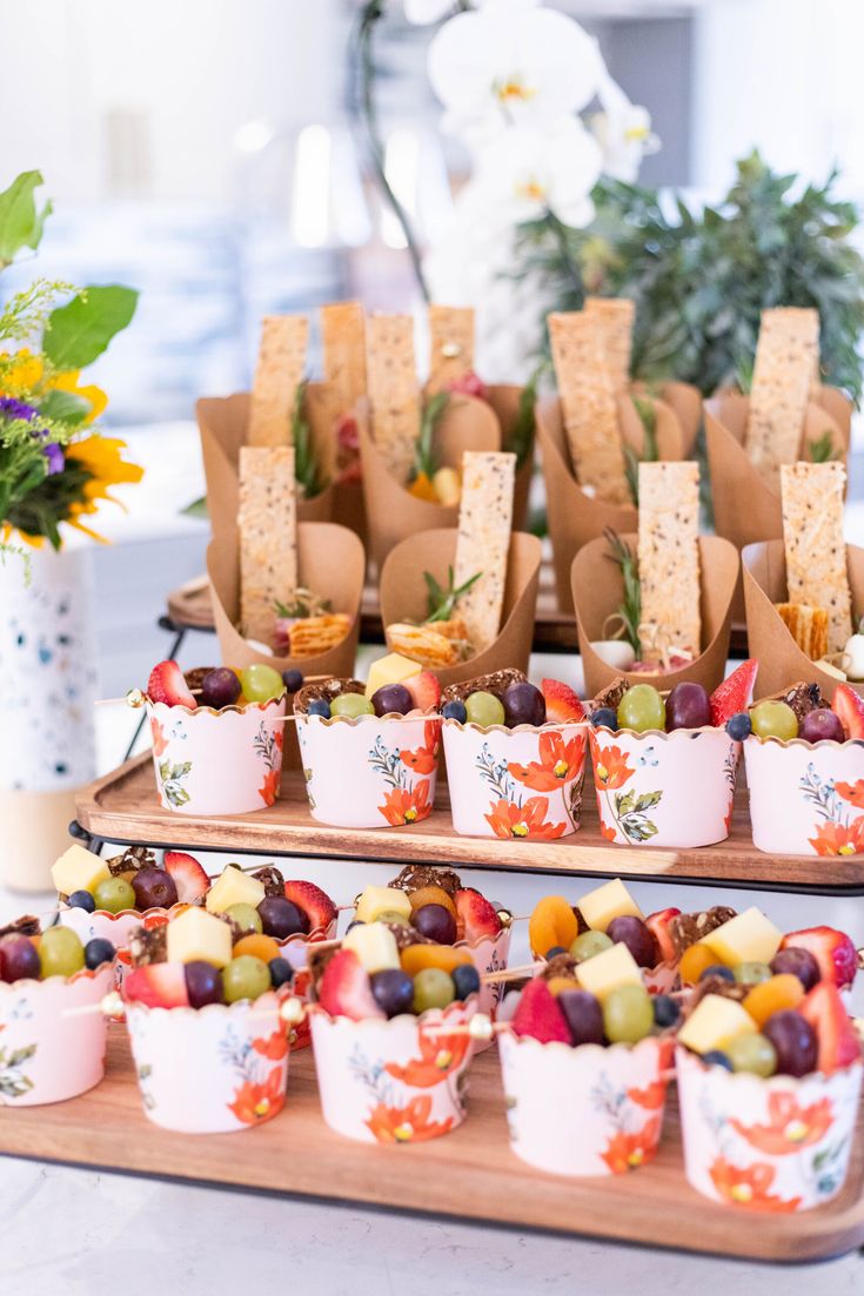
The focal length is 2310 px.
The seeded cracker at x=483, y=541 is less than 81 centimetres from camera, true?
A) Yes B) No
B) No
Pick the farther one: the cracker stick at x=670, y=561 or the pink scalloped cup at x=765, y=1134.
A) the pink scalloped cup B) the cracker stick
B) the cracker stick
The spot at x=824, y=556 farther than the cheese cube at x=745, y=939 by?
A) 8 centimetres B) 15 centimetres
B) 15 centimetres
